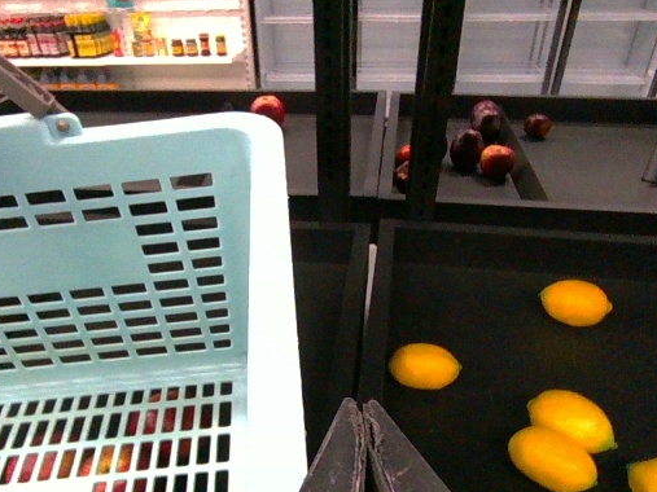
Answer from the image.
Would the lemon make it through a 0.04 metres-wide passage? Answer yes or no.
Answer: no
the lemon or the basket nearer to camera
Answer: the basket
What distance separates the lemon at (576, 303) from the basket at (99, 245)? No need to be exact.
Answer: about 0.64 metres
